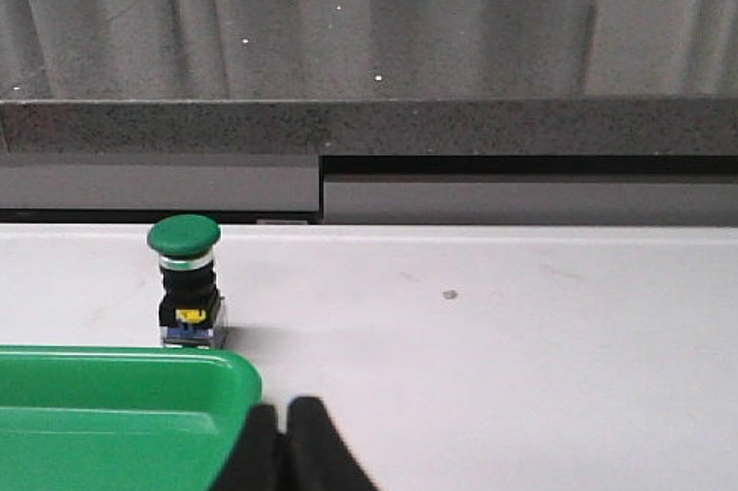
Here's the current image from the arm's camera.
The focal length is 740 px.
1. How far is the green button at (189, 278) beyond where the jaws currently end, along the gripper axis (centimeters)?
26.0 cm
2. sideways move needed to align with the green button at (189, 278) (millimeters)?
left 51 mm
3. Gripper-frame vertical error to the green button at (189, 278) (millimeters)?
down 77 mm
